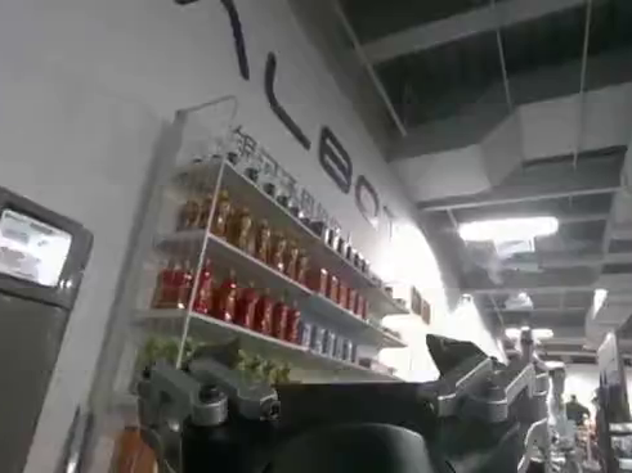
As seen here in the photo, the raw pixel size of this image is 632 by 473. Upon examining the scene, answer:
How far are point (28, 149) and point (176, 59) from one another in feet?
2.97

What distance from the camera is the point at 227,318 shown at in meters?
1.84

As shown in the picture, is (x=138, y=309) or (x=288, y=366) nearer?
(x=138, y=309)

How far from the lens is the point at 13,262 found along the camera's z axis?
57.9 cm

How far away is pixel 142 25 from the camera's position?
6.268ft

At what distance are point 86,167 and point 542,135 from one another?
457.9 centimetres

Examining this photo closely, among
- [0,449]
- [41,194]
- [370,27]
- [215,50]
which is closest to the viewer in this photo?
[0,449]

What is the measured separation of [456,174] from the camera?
4.83 m

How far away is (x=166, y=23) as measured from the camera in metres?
2.04

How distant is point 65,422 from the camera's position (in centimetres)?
148.4

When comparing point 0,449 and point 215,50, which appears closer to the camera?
point 0,449

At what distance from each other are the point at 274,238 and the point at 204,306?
1.832ft

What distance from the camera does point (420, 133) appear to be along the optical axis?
189.30 inches

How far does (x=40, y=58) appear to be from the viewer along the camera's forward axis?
150.5 cm

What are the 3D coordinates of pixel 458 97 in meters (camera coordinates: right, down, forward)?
(1.591, -1.552, 4.759)

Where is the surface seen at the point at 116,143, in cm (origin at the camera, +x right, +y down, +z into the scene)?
(-81.9, -38.2, 175.1)

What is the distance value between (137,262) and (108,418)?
0.60 m

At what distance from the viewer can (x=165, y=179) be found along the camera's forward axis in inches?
73.08

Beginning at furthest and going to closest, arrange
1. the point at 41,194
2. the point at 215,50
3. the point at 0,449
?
the point at 215,50, the point at 41,194, the point at 0,449

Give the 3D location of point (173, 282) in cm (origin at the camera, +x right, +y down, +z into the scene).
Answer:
(-56.9, 18.2, 169.4)

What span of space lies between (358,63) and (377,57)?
266 mm

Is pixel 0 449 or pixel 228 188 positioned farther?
pixel 228 188

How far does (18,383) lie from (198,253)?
3.581 feet
